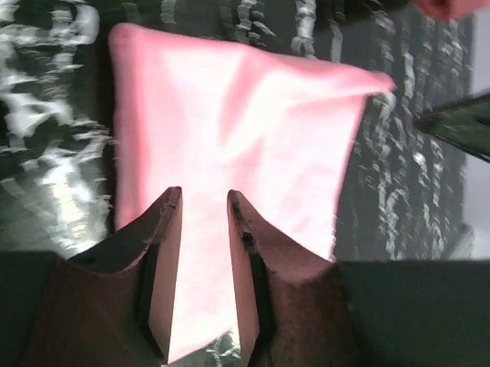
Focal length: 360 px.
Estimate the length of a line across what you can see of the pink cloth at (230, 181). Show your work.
True span: about 20.6 cm
Endpoints: (202, 347), (253, 49)
Apparent span = sqrt((253 - 202)^2 + (347 - 49)^2) = 302 px
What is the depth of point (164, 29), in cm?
21.6
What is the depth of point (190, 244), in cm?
22.4
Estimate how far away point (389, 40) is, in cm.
38.0
